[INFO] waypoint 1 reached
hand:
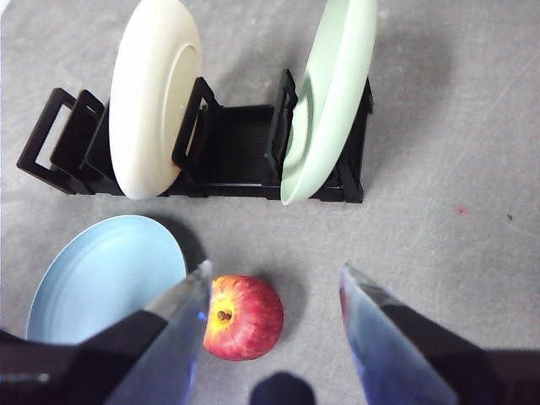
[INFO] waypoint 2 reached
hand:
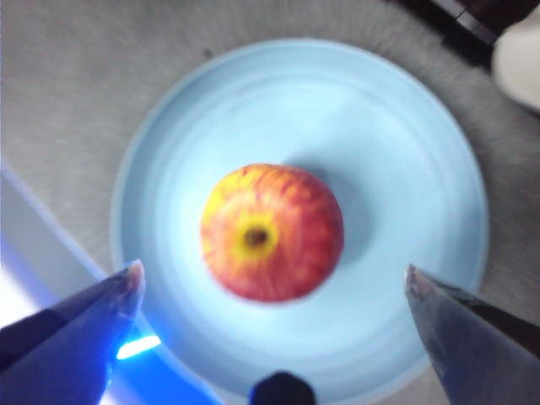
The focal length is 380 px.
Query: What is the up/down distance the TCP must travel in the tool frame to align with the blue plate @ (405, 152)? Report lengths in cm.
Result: Up by 2.2 cm.
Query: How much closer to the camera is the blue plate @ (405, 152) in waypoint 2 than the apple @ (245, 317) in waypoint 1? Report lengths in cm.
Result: 9.0 cm.
